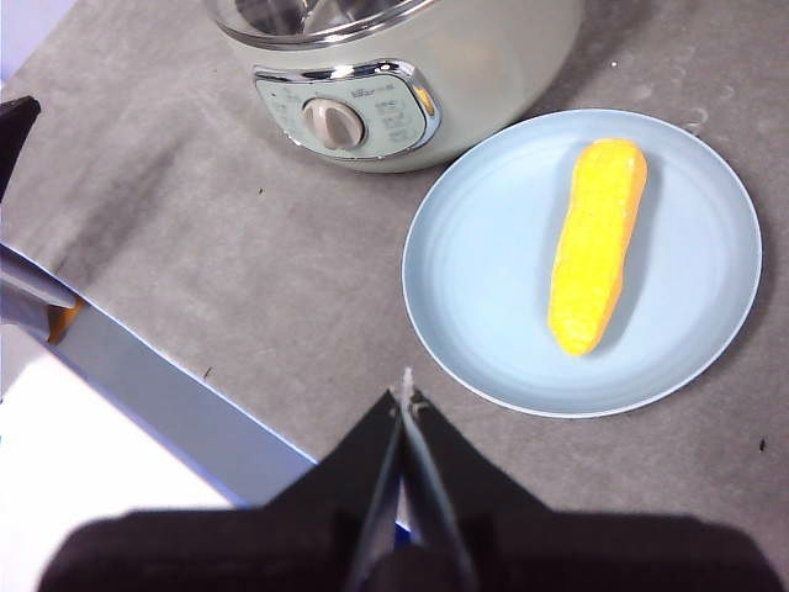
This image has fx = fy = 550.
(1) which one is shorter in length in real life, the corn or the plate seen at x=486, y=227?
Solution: the corn
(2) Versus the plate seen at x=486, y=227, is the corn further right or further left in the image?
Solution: right
